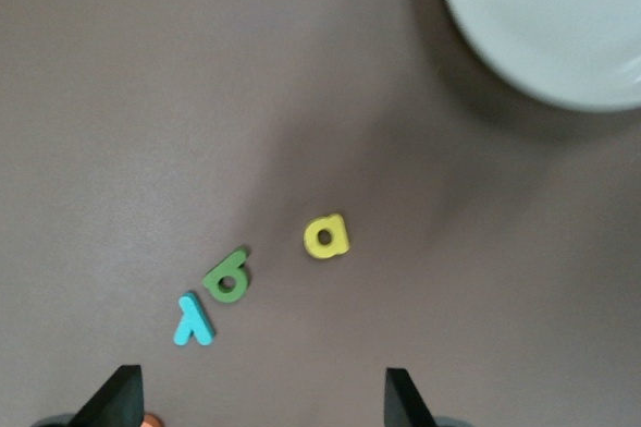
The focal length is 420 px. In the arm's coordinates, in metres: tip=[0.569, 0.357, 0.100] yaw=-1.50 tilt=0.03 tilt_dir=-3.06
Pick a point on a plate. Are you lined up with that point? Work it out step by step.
Plate: at (555, 27)
Spot straight below the gripper: (276, 292)
Gap right in the picture ≈ 0.163 m
Gap up in the picture ≈ 0.159 m
Picture right, in the arm's axes = (cos(yaw), sin(yaw)) = (cos(-1.50), sin(-1.50)) = (0.071, -0.997)
Picture up, in the arm's axes = (-sin(yaw), cos(yaw)) = (0.997, 0.071)
Move = gap right × picture right + gap up × picture up = 0.163 × (0.071, -0.997) + 0.159 × (0.997, 0.071) = (0.170, -0.151) m
Target = tip + move = (0.569, 0.357) + (0.170, -0.151) = (0.739, 0.206) m
Length of the move = √(0.170² + (-0.151)²) = 0.227 m
Lined up (within 0.02 m)? 0.227 ≥ 0.02, so no
